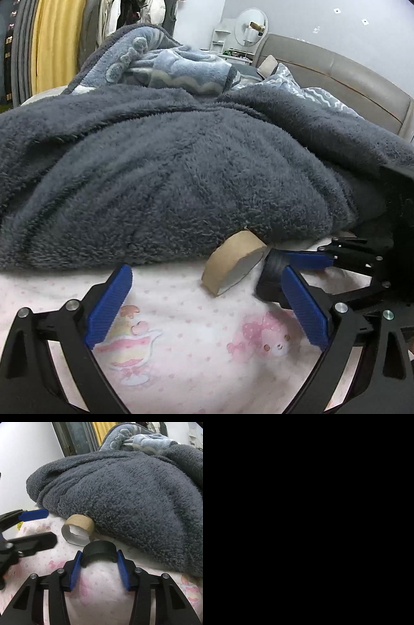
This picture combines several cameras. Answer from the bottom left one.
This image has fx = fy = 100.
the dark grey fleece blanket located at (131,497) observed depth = 9 cm
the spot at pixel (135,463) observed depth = 12 cm
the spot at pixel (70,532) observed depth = 15 cm
